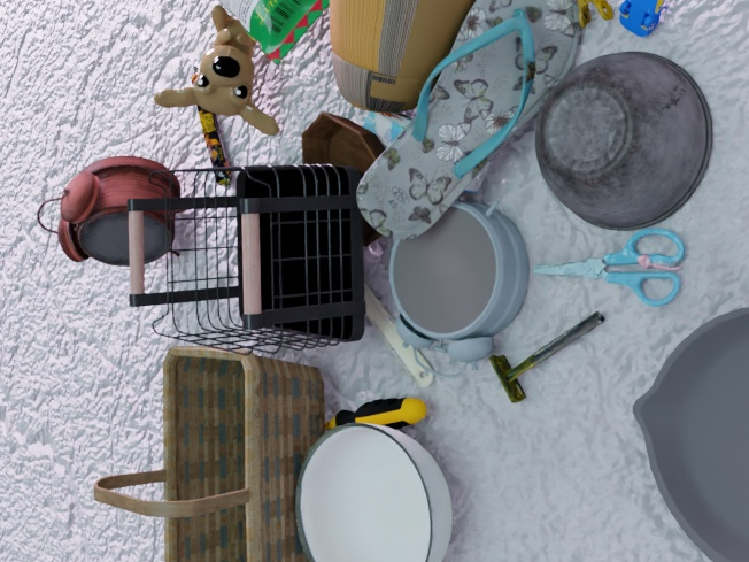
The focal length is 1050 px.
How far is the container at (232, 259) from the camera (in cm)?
98.8
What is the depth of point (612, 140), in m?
0.79
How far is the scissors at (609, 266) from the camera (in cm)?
84.7
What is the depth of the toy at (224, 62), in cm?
109.9
